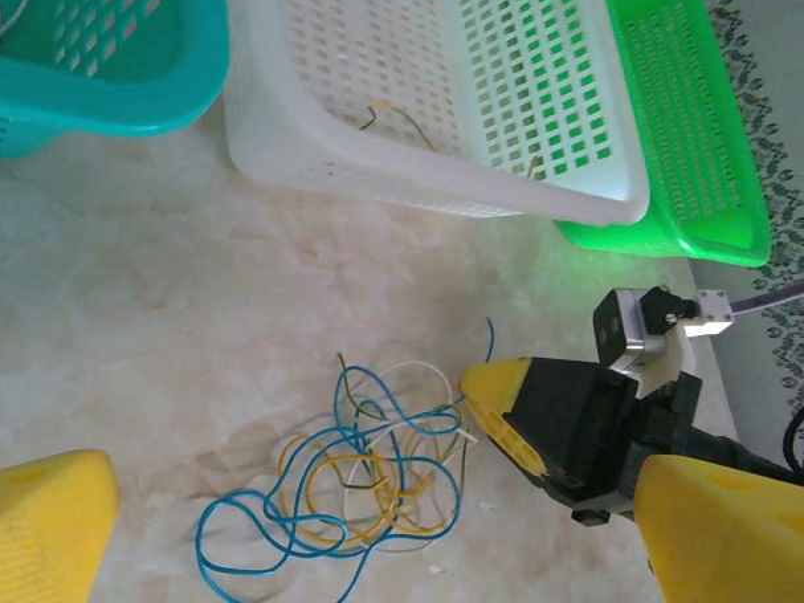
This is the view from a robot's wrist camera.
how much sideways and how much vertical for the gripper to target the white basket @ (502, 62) 9.1 cm right and 5.4 cm up should do it.
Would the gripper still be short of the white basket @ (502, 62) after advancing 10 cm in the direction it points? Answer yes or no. yes
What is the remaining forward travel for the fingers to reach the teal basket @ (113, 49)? Approximately 11.7 cm.
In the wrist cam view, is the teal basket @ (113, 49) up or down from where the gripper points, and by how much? 6.8 cm up in the wrist view.
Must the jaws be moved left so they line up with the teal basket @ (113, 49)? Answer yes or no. yes
